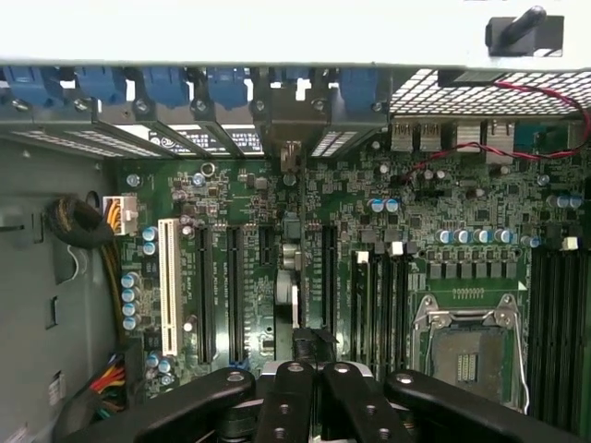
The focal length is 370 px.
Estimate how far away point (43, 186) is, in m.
0.171
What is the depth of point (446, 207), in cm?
24.1
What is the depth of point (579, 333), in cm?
24.8
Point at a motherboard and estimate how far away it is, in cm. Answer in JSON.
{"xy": [367, 251], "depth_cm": 22.2}
